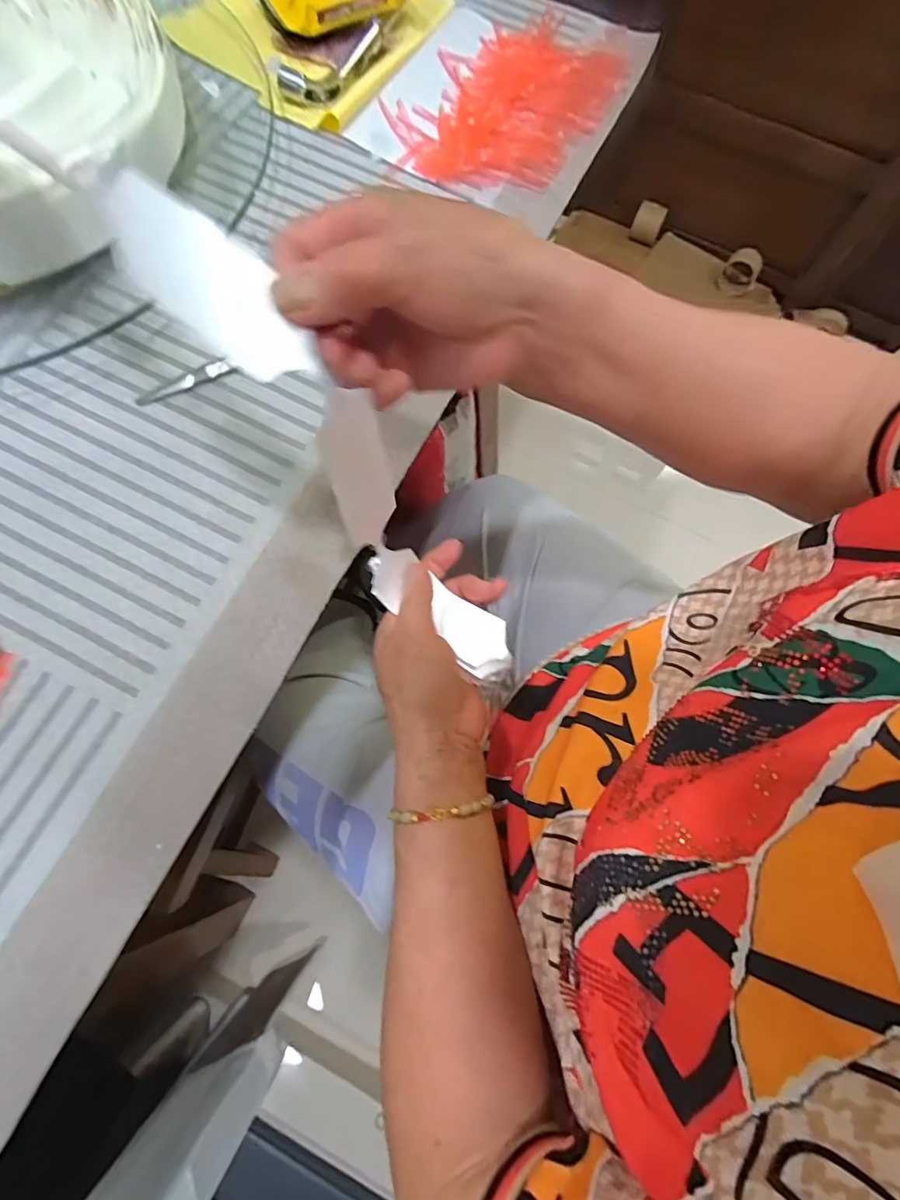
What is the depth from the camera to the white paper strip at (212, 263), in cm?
19.3
